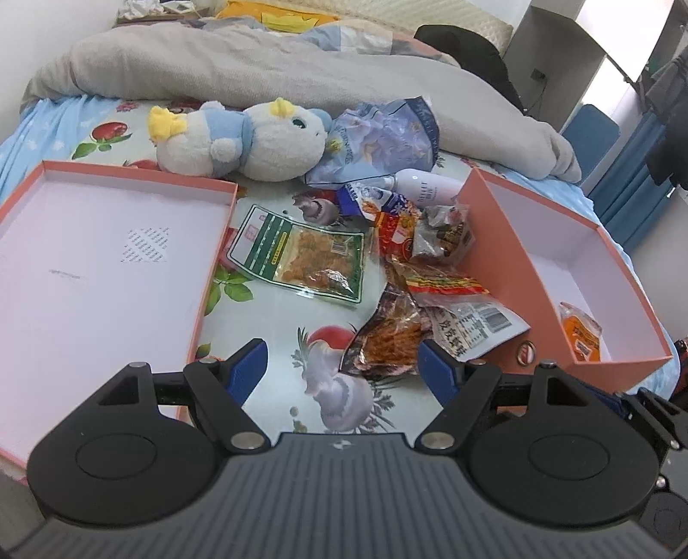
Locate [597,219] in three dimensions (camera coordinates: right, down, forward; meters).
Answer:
(0.933, -0.184, 0.902)

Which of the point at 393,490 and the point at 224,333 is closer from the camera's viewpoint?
the point at 393,490

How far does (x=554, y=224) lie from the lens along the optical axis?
18.88 inches

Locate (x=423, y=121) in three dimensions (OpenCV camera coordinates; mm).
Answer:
(132, -244, 479)

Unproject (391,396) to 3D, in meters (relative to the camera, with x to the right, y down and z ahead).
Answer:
(0.044, 0.117, 0.279)

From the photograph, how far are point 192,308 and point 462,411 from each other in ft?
0.863

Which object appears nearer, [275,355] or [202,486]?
[202,486]

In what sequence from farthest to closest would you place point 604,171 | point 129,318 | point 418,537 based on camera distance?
point 604,171 → point 129,318 → point 418,537

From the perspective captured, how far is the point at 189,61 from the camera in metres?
0.475

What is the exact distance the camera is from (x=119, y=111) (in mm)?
454

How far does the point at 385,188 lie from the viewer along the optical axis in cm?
46.3

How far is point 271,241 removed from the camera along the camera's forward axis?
35.2cm

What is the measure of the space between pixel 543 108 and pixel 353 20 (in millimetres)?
1631

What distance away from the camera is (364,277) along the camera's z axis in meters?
0.367

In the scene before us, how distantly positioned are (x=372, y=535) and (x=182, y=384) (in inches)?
2.81

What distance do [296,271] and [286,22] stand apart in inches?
57.76

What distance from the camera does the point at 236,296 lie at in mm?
298

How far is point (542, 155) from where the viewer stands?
2.594 feet

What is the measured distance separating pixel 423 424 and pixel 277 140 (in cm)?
35.2

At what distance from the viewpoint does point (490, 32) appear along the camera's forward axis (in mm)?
1487

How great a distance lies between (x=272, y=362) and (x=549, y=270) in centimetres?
51.9

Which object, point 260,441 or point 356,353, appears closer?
point 260,441

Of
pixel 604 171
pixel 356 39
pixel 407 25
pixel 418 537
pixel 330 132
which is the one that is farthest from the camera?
pixel 604 171
